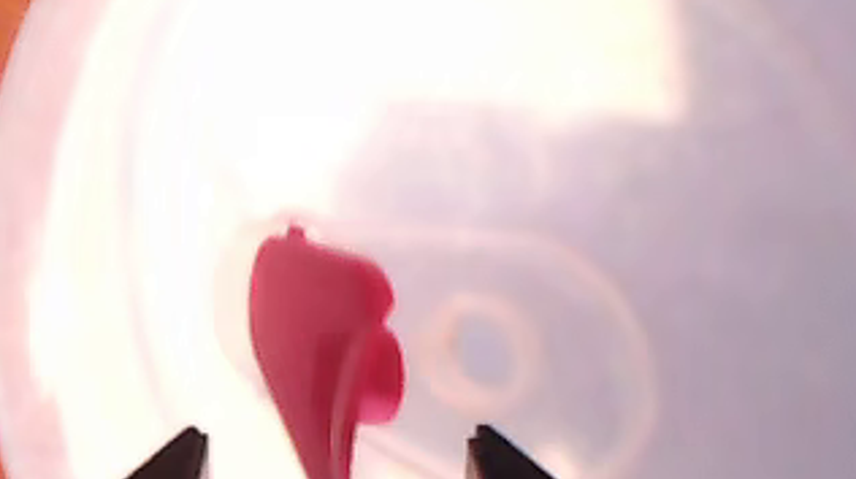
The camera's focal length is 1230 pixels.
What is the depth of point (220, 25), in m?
0.225
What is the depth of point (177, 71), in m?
0.230
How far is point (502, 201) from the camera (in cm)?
21.0
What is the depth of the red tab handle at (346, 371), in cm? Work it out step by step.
Actual size: about 2.6 cm
Edge pixels: (265, 383), (402, 363)
Size in the image = sqrt((402 - 265)^2 + (383 - 363)^2) = 138 px
Distance from the camera = focal length * actual size / size in the image = 1230 * 2.6 / 138 = 23.2 cm
